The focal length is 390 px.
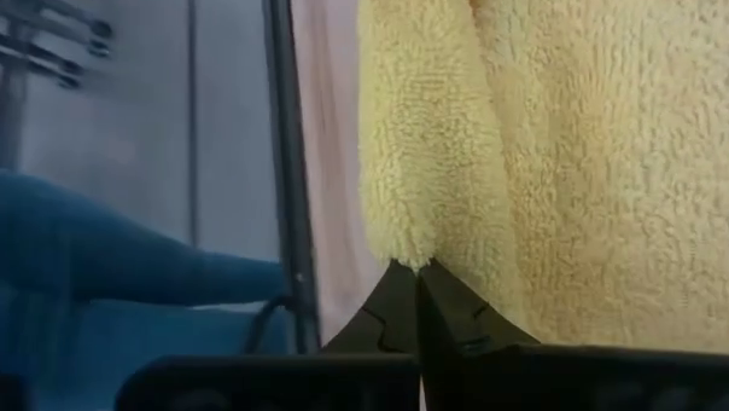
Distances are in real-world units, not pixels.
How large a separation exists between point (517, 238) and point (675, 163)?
45mm

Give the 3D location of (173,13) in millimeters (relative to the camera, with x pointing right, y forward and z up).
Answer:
(-900, 1831, 900)

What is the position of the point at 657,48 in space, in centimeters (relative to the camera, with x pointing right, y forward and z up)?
(8.1, 10.6, 4.3)

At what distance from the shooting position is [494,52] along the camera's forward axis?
13.4 cm

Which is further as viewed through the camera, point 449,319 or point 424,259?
point 424,259

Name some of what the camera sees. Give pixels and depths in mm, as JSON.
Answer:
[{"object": "yellow towel", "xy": [402, 229], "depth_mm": 103}]

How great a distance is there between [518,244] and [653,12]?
75mm

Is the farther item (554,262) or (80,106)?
(80,106)

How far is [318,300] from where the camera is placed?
0.542ft

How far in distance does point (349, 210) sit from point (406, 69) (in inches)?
2.67

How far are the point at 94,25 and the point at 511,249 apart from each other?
280.1 cm

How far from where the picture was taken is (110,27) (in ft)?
7.209

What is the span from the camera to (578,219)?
0.369ft

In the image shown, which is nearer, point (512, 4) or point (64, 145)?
point (512, 4)

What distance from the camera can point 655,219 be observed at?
0.102m

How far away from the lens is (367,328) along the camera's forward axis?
6.6 centimetres

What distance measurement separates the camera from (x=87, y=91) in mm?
2219

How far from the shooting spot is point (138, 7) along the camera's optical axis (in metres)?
2.047
